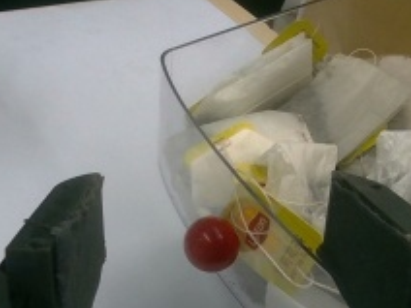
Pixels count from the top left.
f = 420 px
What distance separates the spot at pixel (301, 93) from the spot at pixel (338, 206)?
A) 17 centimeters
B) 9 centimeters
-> B
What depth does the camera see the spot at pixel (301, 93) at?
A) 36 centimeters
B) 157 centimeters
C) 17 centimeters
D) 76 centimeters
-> C
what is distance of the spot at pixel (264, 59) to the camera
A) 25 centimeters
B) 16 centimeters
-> B
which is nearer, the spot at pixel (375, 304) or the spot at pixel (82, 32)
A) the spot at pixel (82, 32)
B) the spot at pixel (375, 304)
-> B
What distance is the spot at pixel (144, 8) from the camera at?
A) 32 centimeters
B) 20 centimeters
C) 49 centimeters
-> C
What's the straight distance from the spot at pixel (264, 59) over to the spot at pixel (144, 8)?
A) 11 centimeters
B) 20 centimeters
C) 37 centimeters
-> C
